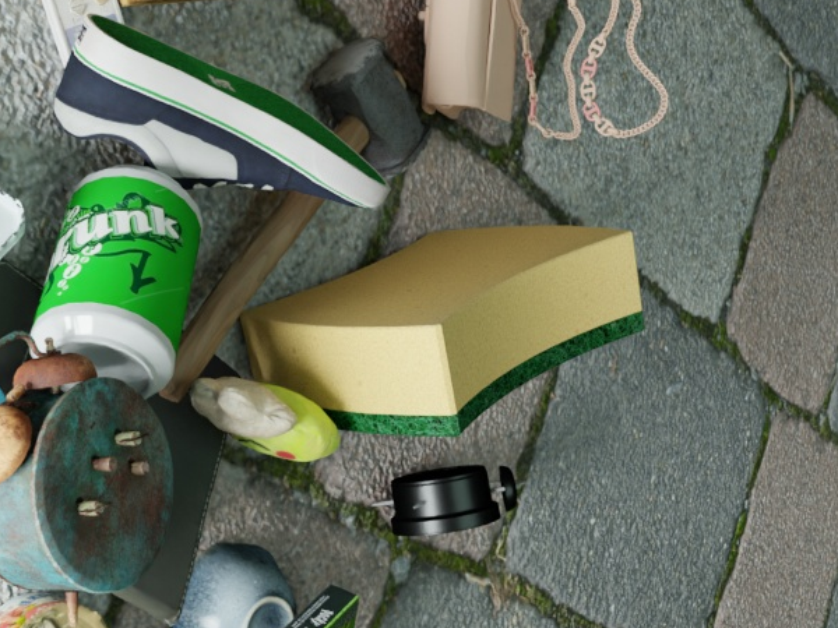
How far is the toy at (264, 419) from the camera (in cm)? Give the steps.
Edge pixels: (190, 389), (340, 443)
Physical span ≈ 10.6 cm
Span in the image = √((340 − 190)² + (443 − 389)²) = 159 px
Focal length ≈ 1280 px
Distance = focal length × physical span / span in the image = 1280 × 10.6 / 159 = 85.3 cm
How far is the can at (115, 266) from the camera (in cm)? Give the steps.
Edge pixels: (159, 171), (98, 375)
Physical span ≈ 13.2 cm
Span in the image = √((159 − 98)² + (375 − 171)²) = 213 px
Distance = focal length × physical span / span in the image = 1280 × 13.2 / 213 = 79.3 cm
